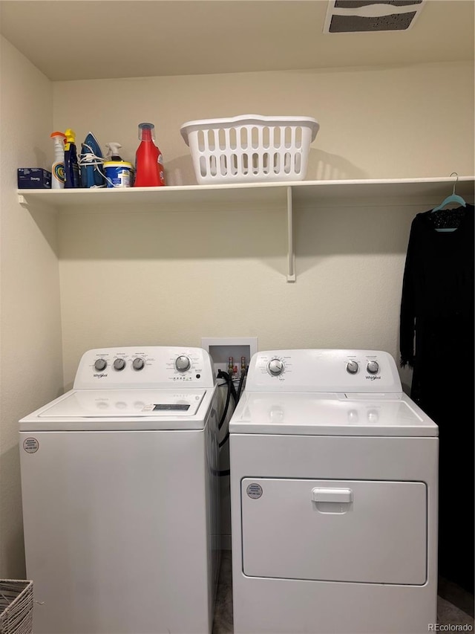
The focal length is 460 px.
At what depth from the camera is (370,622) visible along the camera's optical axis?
5.09 feet

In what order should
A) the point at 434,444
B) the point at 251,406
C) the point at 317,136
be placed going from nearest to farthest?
the point at 434,444
the point at 251,406
the point at 317,136

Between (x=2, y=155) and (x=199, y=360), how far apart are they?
113 centimetres

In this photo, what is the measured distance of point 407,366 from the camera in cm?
219

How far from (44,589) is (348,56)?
2.45 meters

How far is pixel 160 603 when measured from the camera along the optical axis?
1.62 m

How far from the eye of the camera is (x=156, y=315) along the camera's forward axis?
7.50 feet

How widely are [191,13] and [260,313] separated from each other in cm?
125

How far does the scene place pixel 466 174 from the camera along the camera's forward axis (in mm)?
2119

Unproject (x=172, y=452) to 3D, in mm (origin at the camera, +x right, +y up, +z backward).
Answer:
(-223, -463, -1579)

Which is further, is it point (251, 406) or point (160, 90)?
point (160, 90)

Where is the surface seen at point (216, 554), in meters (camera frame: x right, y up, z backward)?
(-0.09, -1.02, -1.97)

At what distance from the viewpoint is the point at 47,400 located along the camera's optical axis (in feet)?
6.99

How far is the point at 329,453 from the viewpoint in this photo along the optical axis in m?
1.53

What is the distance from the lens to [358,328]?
222cm

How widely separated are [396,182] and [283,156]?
0.46 metres

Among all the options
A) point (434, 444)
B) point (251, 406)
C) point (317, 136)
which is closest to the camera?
point (434, 444)

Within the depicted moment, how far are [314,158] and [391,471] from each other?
4.66 feet

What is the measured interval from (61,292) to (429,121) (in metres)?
1.94

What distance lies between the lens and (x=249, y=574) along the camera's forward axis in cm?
159

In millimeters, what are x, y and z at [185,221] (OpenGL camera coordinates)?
(-250, 461, -2236)

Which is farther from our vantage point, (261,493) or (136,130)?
(136,130)
